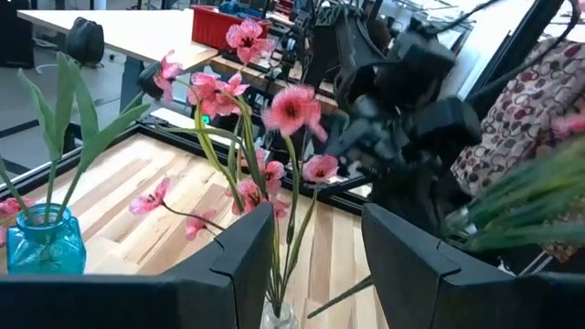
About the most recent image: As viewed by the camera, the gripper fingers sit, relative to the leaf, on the right.
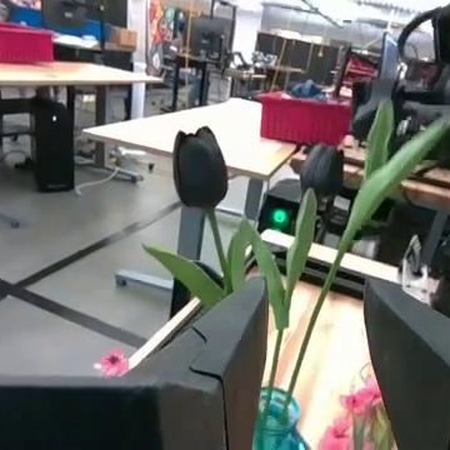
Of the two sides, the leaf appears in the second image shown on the right.
